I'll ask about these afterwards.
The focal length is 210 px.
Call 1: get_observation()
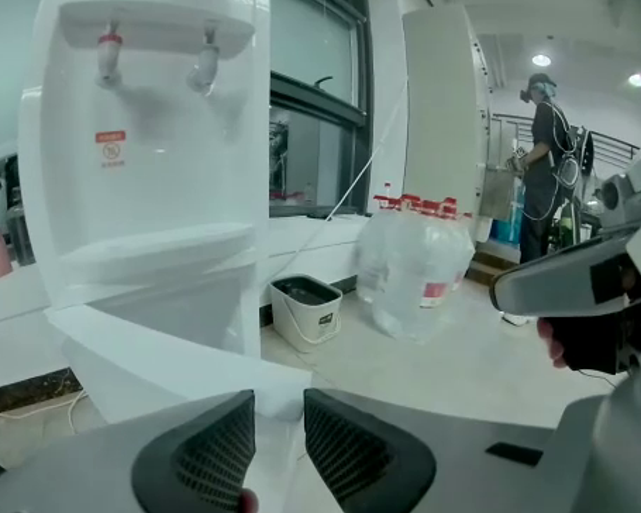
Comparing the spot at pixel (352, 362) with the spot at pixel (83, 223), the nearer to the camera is the spot at pixel (83, 223).
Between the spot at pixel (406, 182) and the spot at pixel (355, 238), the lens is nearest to the spot at pixel (355, 238).
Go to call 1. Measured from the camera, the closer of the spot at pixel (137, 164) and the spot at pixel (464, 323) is the spot at pixel (137, 164).
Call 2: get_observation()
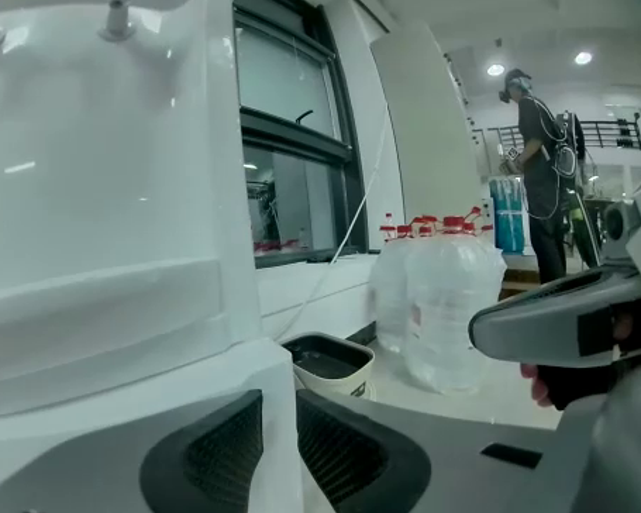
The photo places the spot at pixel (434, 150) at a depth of 1088 mm.
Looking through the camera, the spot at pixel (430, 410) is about 474 mm away.
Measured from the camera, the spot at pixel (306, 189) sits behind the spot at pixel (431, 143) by 488 mm.
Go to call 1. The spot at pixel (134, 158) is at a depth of 177 mm.
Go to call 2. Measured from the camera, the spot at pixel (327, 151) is 1223 mm away.
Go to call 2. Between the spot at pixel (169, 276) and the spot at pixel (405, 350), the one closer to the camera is the spot at pixel (169, 276).
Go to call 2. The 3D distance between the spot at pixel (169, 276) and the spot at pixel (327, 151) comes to 1306 mm.
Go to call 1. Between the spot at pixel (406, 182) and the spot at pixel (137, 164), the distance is 1400 mm.
